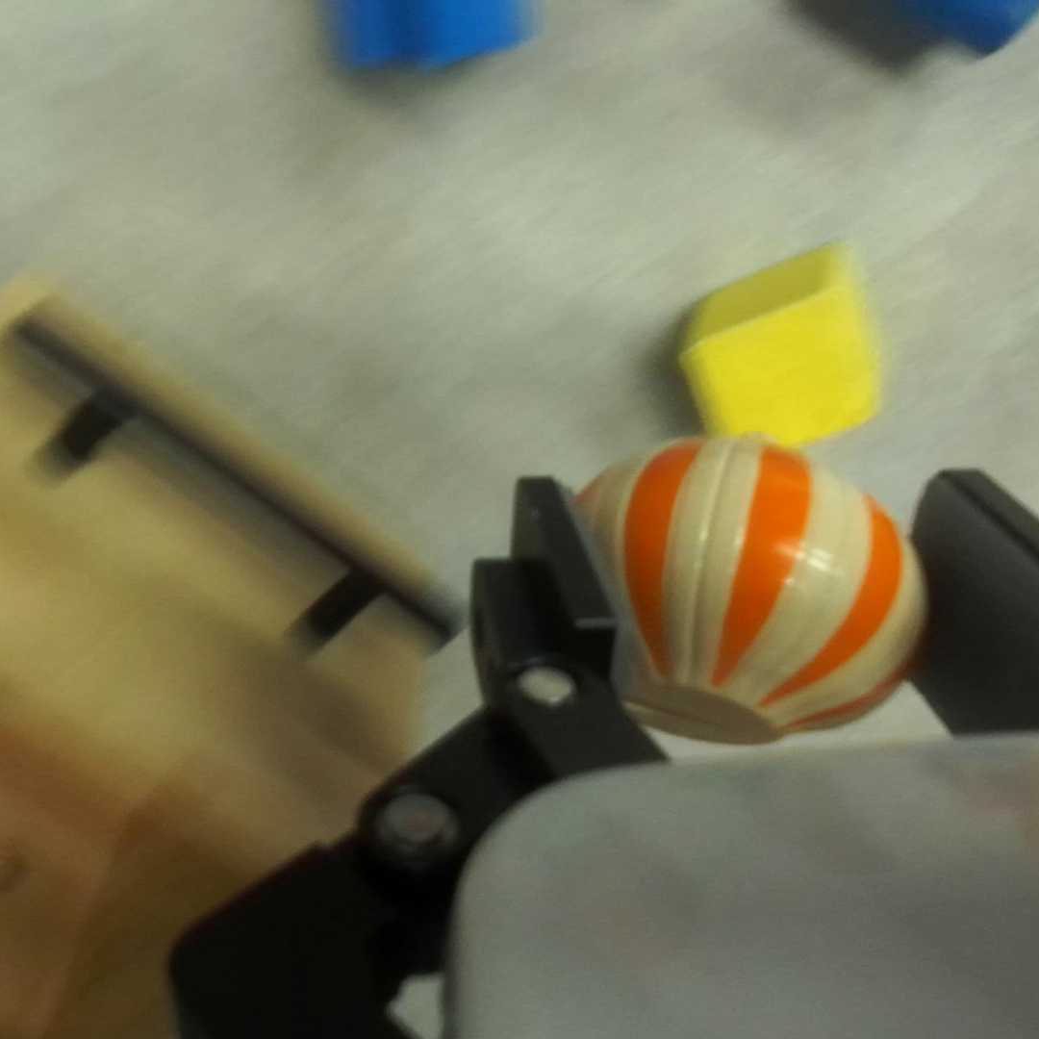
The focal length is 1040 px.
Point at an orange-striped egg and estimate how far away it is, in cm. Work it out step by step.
Location: (759, 557)
Endpoints: (725, 439), (798, 730)
Size in pixels = sqrt((798 - 725)^2 + (730 - 439)^2) = 300 px
Physical size: about 4.3 cm
Depth = focal length * physical size / size in pixels = 1040 * 4.3 / 300 = 14.9 cm
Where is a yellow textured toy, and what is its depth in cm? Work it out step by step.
Location: (778, 359)
Endpoints: (693, 389), (871, 325)
Size in pixels = sqrt((871 - 693)^2 + (389 - 325)^2) = 189 px
Physical size: about 4.6 cm
Depth = focal length * physical size / size in pixels = 1040 * 4.6 / 189 = 25.3 cm
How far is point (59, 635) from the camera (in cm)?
22.0
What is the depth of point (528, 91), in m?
0.26
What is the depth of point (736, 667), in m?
0.14
